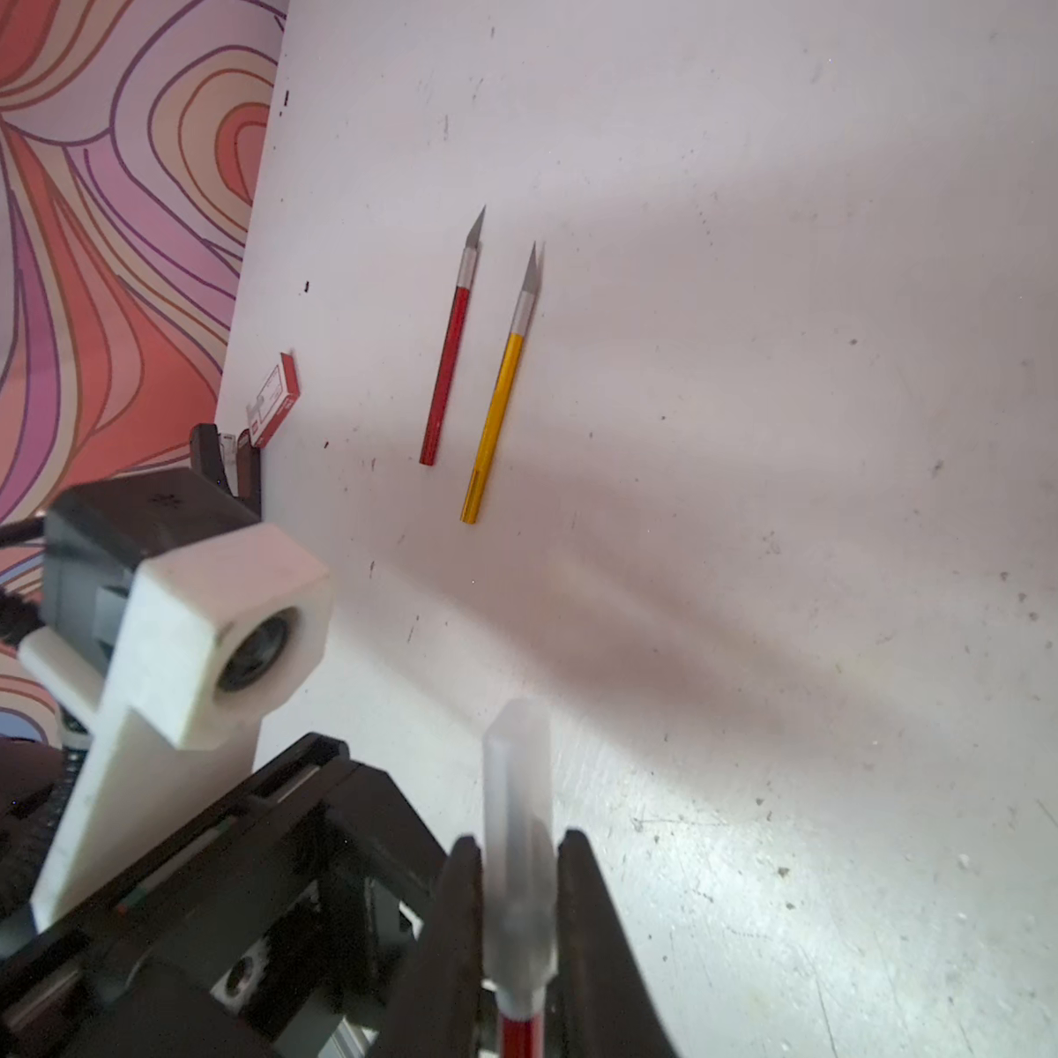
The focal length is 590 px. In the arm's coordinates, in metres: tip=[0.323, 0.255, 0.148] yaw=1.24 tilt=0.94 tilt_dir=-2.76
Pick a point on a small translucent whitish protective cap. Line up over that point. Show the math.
Small translucent whitish protective cap: pixel (505, 945)
Going straight down, the gripper lands at: (810, 759)
Gap right in the image: about 0.015 m, ignoring height (the point only appears left of the landing spot because of the viewpoint)
Gap up in the image: about -0.001 m
Image right, in the arm's axes = (cos(yaw), sin(yaw)) = (cos(1.24), sin(1.24)) = (0.325, 0.946)
Image up, in the arm's axes = (-sin(yaw), cos(yaw)) = (-0.946, 0.325)
Move = gap right * image right + gap up * image up = 0.015 * (0.325, 0.946) + (-0.001) * (-0.946, 0.325) = (0.006, 0.014) m
Target = tip + move = (0.323, 0.255) + (0.006, 0.014) = (0.329, 0.269) m
Distance to move = sqrt(0.006^2 + 0.014^2) = 0.015 m
Lined up before moving (within 0.02 m)? 0.015 < 0.02, so yes
